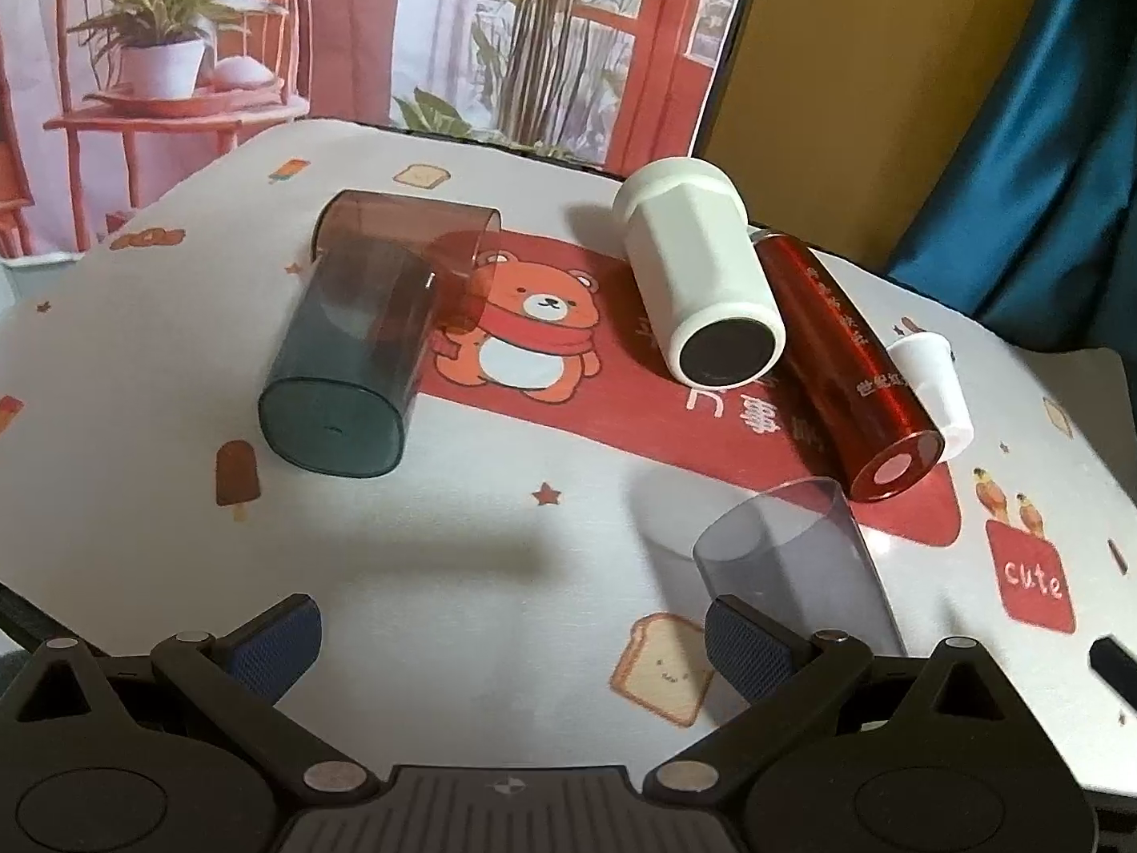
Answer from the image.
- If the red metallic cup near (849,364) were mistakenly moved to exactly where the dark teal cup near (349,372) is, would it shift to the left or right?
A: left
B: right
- A: left
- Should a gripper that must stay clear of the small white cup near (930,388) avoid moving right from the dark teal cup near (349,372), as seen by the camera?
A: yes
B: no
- A: yes
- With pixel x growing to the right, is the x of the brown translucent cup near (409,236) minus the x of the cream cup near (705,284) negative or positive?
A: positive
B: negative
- B: negative
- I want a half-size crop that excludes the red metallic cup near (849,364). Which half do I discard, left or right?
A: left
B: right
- B: right
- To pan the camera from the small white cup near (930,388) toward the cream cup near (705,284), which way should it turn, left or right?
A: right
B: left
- B: left
